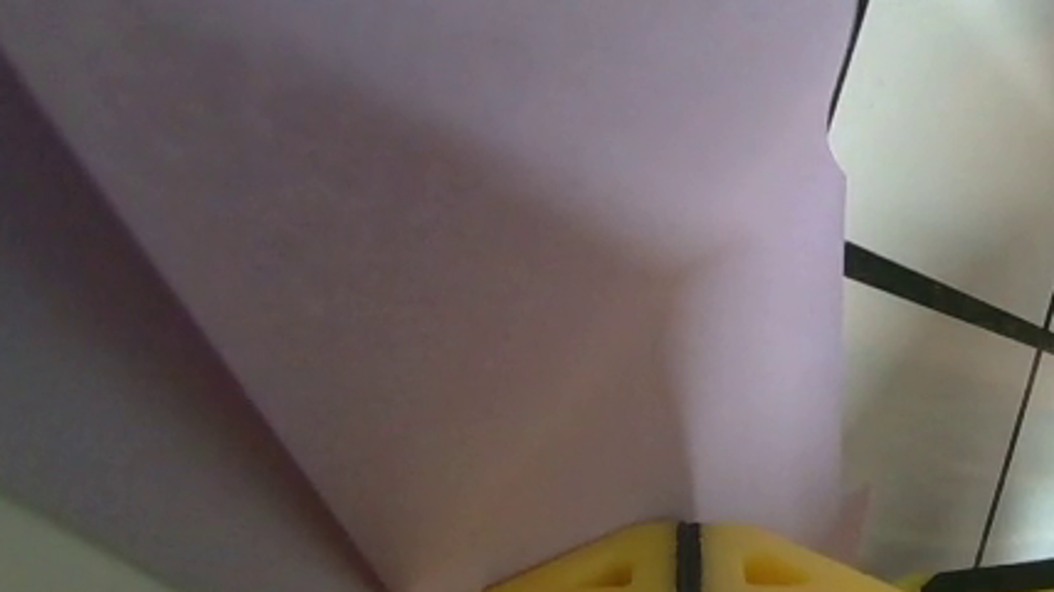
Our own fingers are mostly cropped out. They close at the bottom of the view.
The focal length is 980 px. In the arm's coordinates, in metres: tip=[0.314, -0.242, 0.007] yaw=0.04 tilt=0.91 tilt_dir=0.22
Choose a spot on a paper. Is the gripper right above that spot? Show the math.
Paper: pixel (383, 62)
Spot straight below the gripper: (654, 552)
Offset right in the image ≈ -0.025 m
Offset up in the image ≈ 0.052 m
Image right, in the arm's axes = (cos(yaw), sin(yaw)) = (cos(0.04), sin(0.04)) = (0.999, 0.040)
Image up, in the arm's axes = (-sin(yaw), cos(yaw)) = (-0.040, 0.999)
Move = offset right × image right + offset up × image up = -0.025 × (0.999, 0.040) + 0.052 × (-0.040, 0.999) = (-0.027, 0.051) m
New position = tip + move = (0.314, -0.242) + (-0.027, 0.051) = (0.287, -0.191) m
Distance to move = √((-0.027)² + 0.051²) = 0.058 m
Lined up (within 0.02 m)? 0.058 ≥ 0.02, so no
